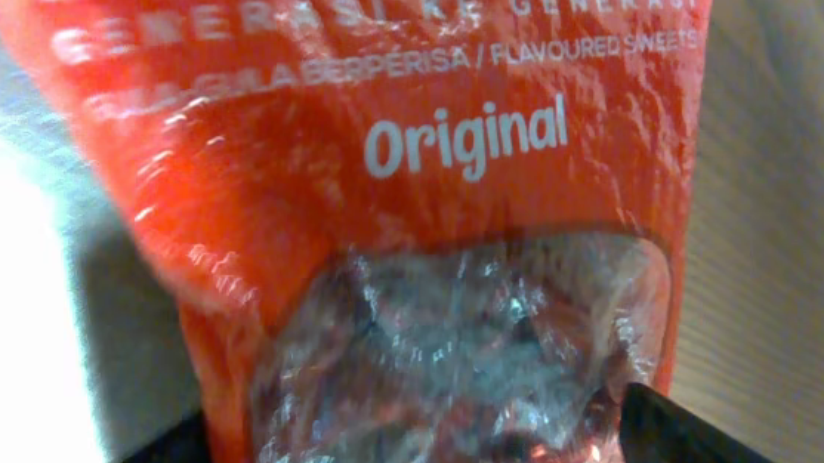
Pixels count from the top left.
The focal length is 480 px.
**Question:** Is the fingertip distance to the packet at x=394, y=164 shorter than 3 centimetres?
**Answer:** no

